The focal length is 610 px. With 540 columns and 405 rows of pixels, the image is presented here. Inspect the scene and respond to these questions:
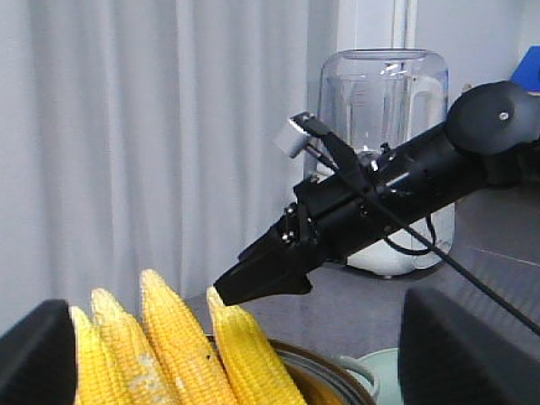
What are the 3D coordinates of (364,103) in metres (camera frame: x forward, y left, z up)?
(1.007, -0.154, 0.162)

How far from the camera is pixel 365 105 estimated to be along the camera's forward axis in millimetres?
1010

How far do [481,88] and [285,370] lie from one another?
267 millimetres

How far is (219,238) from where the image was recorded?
0.98 meters

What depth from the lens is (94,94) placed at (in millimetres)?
766

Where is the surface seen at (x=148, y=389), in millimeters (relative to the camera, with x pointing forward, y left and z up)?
(467, 93, -141)

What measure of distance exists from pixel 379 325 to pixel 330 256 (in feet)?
1.45

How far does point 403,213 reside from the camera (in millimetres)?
452

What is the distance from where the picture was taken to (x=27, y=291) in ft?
2.44

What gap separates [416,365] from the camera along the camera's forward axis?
0.11 m

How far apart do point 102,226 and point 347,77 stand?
0.46m

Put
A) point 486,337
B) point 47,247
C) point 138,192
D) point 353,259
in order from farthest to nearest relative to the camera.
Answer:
point 353,259
point 138,192
point 47,247
point 486,337

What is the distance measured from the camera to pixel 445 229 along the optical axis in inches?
41.47

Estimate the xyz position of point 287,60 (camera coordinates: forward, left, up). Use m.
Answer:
(0.987, -0.029, 0.231)

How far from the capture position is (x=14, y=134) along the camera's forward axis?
688 millimetres

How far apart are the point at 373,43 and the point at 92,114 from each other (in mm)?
598

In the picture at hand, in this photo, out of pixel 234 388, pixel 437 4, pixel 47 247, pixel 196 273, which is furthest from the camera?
pixel 437 4

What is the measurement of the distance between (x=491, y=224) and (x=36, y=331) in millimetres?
1286

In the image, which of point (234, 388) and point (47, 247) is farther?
point (47, 247)

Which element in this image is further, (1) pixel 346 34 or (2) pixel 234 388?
(1) pixel 346 34

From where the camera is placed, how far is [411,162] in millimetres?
450

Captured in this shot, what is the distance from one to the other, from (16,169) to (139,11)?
25.7cm

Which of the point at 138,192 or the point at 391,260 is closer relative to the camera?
the point at 138,192
